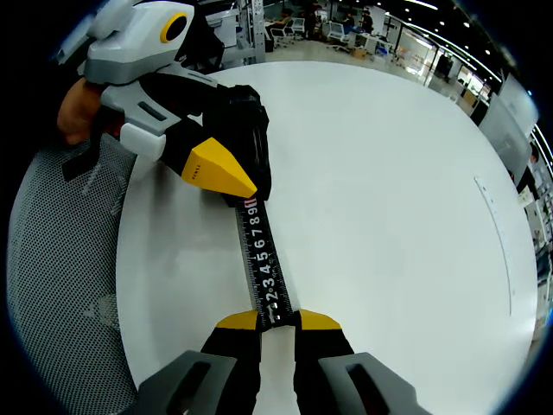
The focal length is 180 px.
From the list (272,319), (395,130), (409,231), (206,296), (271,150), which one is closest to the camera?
(272,319)

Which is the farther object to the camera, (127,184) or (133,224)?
(127,184)

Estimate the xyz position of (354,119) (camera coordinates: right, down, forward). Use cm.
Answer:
(11.2, -14.7, 22.2)

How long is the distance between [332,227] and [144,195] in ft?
0.673

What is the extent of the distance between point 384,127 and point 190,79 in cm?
26.4

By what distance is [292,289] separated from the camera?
0.437ft

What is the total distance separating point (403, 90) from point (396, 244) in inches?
18.77

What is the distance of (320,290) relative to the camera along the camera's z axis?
13.2cm

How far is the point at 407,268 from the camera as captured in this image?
0.137 metres

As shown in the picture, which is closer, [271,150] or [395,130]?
[271,150]

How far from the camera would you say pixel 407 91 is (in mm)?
319

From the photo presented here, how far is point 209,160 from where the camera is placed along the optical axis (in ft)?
0.336

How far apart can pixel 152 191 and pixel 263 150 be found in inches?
5.59

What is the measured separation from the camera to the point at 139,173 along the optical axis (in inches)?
7.32

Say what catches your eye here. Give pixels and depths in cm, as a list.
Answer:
- tape measure [248,121]: 11.2 cm

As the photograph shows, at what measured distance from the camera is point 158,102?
0.093 meters

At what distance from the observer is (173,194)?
0.169m

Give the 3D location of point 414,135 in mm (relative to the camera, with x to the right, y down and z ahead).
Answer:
(228, -142, 220)
